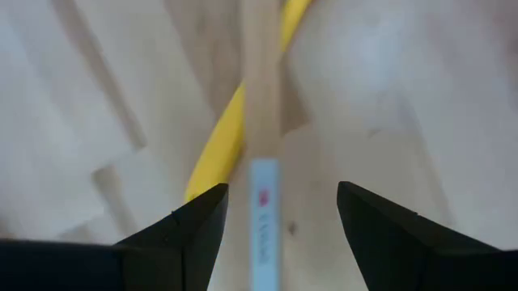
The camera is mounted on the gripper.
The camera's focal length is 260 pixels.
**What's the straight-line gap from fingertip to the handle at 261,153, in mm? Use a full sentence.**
The distance separating the handle at 261,153 from the fingertips is 27mm.

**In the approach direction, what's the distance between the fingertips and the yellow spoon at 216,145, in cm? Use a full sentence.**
Along the tool axis, the yellow spoon at 216,145 sits beyond the tool tip by 3.1cm.

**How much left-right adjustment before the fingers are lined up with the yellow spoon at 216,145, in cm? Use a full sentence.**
The left/right displacement of the yellow spoon at 216,145 relative to the tool tip is 3.2cm to the left.

